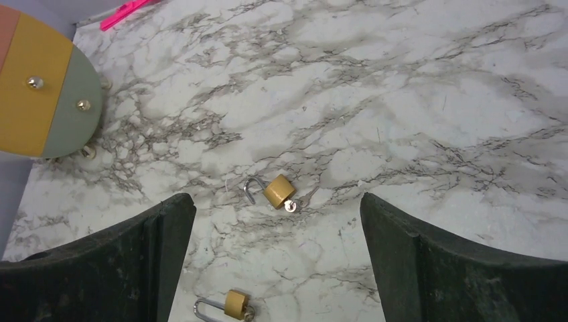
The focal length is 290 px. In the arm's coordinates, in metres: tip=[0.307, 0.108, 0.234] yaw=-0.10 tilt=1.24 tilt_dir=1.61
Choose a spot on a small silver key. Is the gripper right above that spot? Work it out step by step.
Small silver key: at (307, 196)
Spot straight below the gripper: (354, 236)
Gap right in the picture ≈ -0.056 m
Gap up in the picture ≈ 0.053 m
Picture right, in the arm's axes = (cos(yaw), sin(yaw)) = (cos(-0.10), sin(-0.10)) = (0.995, -0.100)
Picture up, in the arm's axes = (-sin(yaw), cos(yaw)) = (0.100, 0.995)
Move = gap right × picture right + gap up × picture up = -0.056 × (0.995, -0.100) + 0.053 × (0.100, 0.995) = (-0.050, 0.058) m
New position = tip + move = (0.307, 0.108) + (-0.050, 0.058) = (0.257, 0.166) m
Length of the move = √((-0.050)² + 0.058²) = 0.077 m
Lined up (within 0.02 m)? 0.077 ≥ 0.02, so no
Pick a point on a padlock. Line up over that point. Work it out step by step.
Padlock: at (279, 191)
Spot straight below the gripper: (354, 236)
Gap right in the picture ≈ -0.089 m
Gap up in the picture ≈ 0.059 m
Picture right, in the arm's axes = (cos(yaw), sin(yaw)) = (cos(-0.10), sin(-0.10)) = (0.995, -0.100)
Picture up, in the arm's axes = (-sin(yaw), cos(yaw)) = (0.100, 0.995)
Move = gap right × picture right + gap up × picture up = -0.089 × (0.995, -0.100) + 0.059 × (0.100, 0.995) = (-0.083, 0.068) m
New position = tip + move = (0.307, 0.108) + (-0.083, 0.068) = (0.224, 0.176) m
Length of the move = √((-0.083)² + 0.068²) = 0.107 m
Lined up before the move (within 0.02 m)? 0.107 ≥ 0.02, so no
